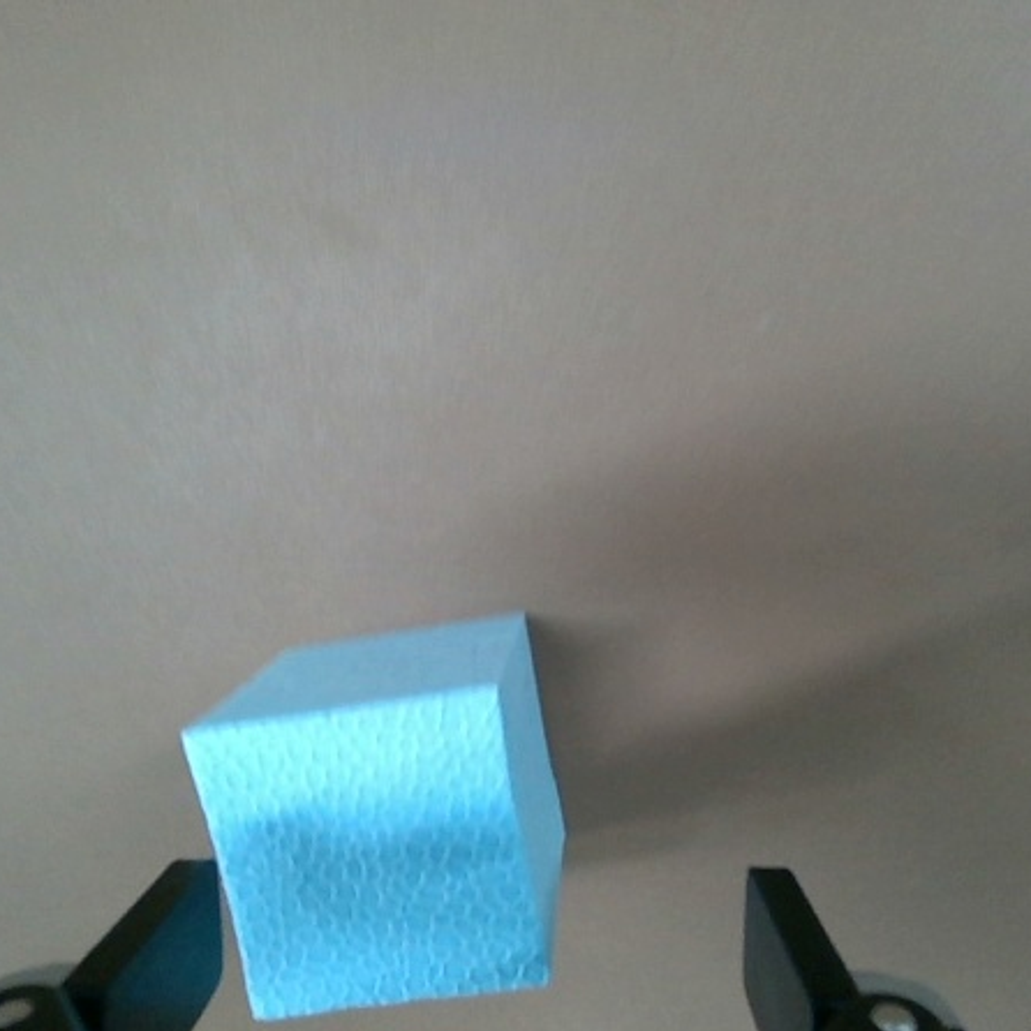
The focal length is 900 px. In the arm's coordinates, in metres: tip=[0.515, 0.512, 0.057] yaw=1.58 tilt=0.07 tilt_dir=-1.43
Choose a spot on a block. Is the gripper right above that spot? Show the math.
Block: at (382, 842)
Spot straight below the gripper: (490, 884)
Gap right in the picture ≈ -0.018 m
Gap up in the picture ≈ 0.011 m
Picture right, in the arm's axes = (cos(yaw), sin(yaw)) = (cos(1.58), sin(1.58)) = (-0.009, 1.000)
Picture up, in the arm's axes = (-sin(yaw), cos(yaw)) = (-1.000, -0.009)
Move = gap right × picture right + gap up × picture up = -0.018 × (-0.009, 1.000) + 0.011 × (-1.000, -0.009) = (-0.011, -0.018) m
Goal = tip + move = (0.515, 0.512) + (-0.011, -0.018) = (0.504, 0.494) m
Distance to move = √((-0.011)² + (-0.018)²) = 0.021 m
Lined up (within 0.02 m)? 0.021 ≥ 0.02, so no
